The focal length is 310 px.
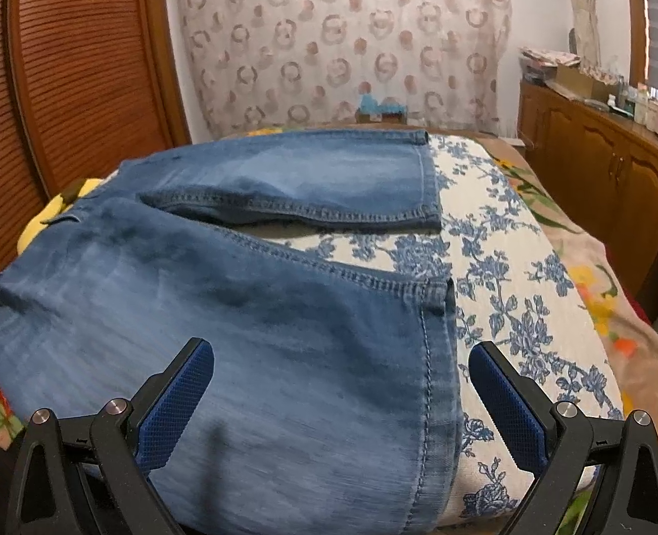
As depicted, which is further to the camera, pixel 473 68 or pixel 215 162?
pixel 473 68

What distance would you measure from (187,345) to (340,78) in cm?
213.2

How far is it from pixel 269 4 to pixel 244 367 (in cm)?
223.7

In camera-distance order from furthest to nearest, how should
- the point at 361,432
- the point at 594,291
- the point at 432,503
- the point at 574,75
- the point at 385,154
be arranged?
1. the point at 574,75
2. the point at 594,291
3. the point at 385,154
4. the point at 361,432
5. the point at 432,503

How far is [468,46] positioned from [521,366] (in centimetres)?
210.6

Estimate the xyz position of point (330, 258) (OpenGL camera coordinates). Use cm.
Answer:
(0.1, 0.7, -23.7)

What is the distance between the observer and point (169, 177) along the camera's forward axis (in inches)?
15.31

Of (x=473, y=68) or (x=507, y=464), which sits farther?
(x=473, y=68)

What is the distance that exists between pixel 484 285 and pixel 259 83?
2193 mm

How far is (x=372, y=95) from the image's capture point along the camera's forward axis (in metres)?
1.84

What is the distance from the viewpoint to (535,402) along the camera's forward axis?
6.7 cm

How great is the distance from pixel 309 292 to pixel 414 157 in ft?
0.89

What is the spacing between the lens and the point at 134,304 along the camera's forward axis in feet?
0.60

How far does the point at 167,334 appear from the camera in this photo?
0.552 feet

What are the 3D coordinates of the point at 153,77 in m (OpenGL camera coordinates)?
(-0.793, 0.829, -1.030)

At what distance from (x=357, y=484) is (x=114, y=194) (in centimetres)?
46.4

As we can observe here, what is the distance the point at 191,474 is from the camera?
0.11 meters

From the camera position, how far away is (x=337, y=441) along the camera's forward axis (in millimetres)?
126

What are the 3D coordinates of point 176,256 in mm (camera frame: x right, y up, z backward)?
(-108, 7, -202)

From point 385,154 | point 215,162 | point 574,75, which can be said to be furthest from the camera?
point 574,75

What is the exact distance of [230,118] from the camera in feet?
6.75

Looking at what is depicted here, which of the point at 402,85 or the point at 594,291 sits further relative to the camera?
the point at 402,85

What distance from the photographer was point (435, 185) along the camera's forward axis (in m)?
0.30
